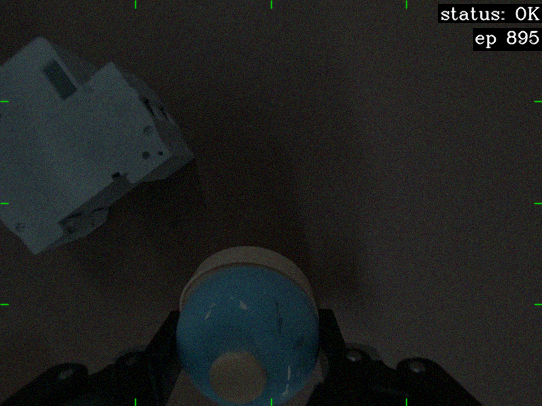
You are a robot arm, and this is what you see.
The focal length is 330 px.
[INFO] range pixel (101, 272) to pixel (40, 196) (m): 0.056
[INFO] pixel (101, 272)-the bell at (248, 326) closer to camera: bell at (248, 326)
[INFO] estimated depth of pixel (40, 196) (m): 0.131
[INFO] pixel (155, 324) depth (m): 0.172
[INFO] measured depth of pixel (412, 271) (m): 0.165
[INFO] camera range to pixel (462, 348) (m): 0.168
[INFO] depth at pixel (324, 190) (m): 0.161
